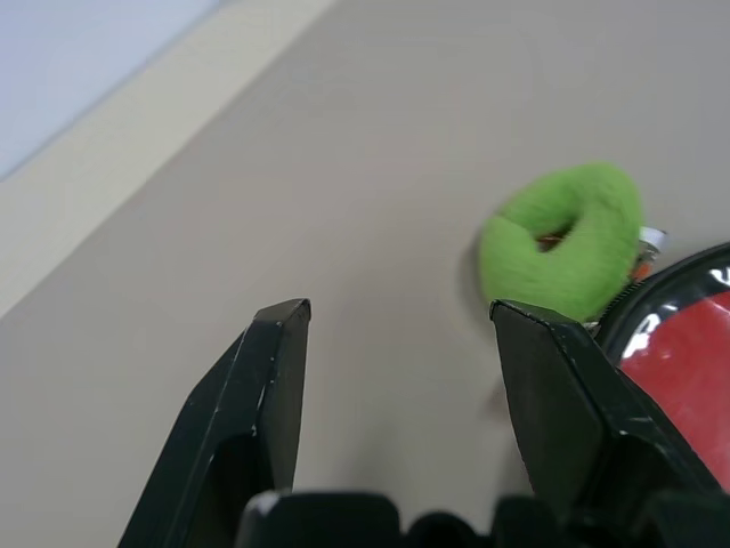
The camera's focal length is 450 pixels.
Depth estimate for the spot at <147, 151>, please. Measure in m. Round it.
Its depth is about 0.31 m.
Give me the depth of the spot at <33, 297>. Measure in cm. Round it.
Looks like 26 cm.
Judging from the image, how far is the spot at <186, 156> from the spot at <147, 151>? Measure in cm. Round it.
roughly 3 cm
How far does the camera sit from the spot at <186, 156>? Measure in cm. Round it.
I'd say 30 cm.
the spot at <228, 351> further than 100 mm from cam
No
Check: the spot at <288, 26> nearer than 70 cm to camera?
Yes
